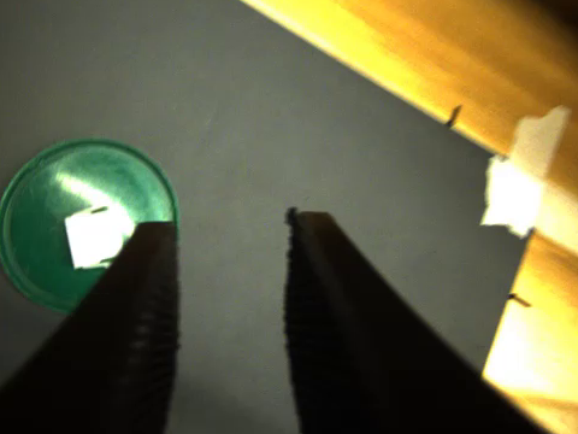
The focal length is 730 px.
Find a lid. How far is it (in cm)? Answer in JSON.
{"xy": [39, 206], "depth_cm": 27.5}
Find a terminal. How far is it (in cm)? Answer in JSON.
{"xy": [89, 239], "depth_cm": 27.6}
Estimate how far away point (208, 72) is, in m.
0.295
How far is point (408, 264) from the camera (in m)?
0.307
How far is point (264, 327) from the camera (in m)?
0.292
